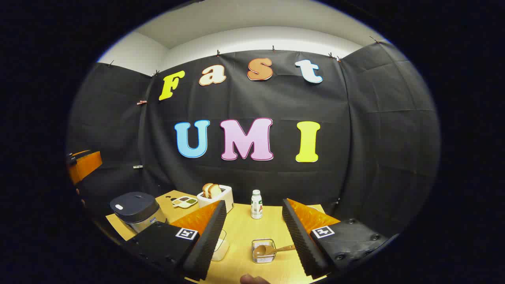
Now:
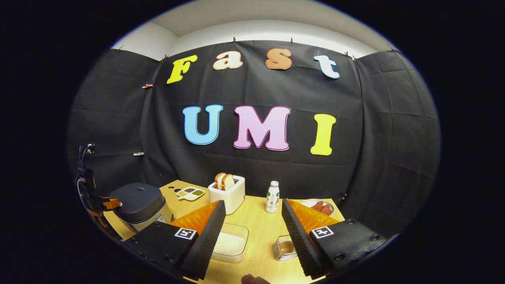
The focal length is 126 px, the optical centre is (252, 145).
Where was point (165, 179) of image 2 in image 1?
[163, 189]
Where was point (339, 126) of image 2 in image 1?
[324, 132]
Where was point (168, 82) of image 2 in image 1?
[160, 98]
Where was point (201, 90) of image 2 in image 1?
[189, 106]
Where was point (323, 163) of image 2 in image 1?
[310, 170]
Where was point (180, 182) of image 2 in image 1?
[176, 192]
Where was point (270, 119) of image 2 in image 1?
[253, 131]
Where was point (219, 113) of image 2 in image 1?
[207, 128]
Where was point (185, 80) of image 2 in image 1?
[175, 96]
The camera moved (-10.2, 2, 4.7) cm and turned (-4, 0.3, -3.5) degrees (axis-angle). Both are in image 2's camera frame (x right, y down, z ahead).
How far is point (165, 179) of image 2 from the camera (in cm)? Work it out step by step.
In image 1: (163, 189)
Lens distortion: too large to triangulate
Depth by eye ≈ 86.4 cm
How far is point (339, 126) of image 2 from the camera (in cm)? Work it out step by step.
In image 1: (324, 132)
Lens distortion: too large to triangulate
Depth by eye ≈ 72.2 cm
